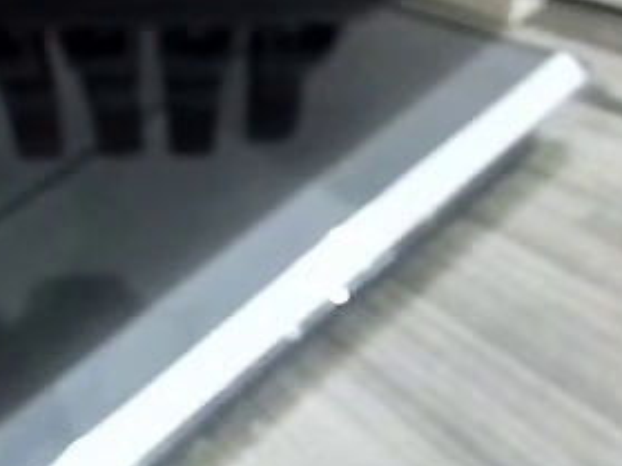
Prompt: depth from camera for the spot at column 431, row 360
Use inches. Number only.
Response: 25.6

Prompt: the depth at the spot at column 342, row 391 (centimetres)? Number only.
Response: 64.0

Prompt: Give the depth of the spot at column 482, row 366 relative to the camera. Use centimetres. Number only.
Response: 64.3

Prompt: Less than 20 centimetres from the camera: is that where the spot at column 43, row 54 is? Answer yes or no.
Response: Yes

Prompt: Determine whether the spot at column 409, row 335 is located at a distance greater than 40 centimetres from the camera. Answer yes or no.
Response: Yes

